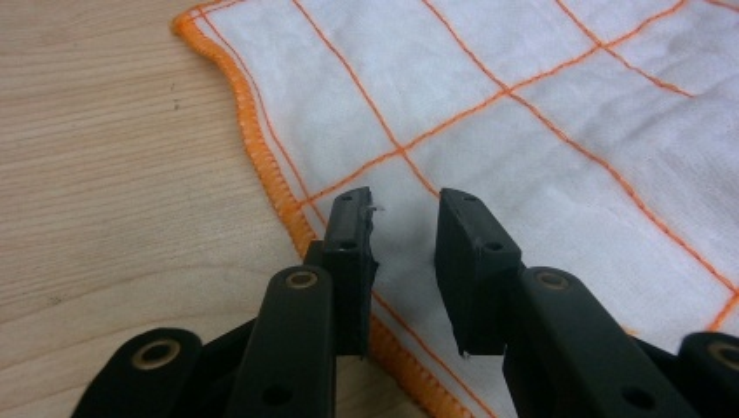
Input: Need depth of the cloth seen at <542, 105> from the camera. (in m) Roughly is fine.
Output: 0.13
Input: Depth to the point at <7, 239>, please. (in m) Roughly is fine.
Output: 0.11
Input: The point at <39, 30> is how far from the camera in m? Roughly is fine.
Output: 0.14
